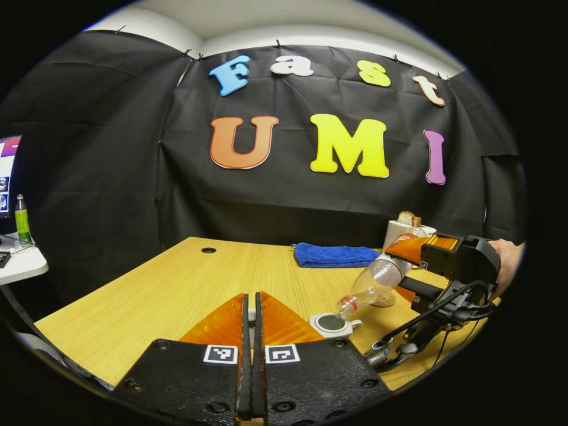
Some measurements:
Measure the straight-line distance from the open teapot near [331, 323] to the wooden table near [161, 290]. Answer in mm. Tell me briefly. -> 313 mm or so.
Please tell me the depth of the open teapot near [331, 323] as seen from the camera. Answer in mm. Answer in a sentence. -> I'd estimate 204 mm.
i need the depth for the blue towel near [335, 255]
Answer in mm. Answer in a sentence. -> It's roughly 586 mm from the lens.
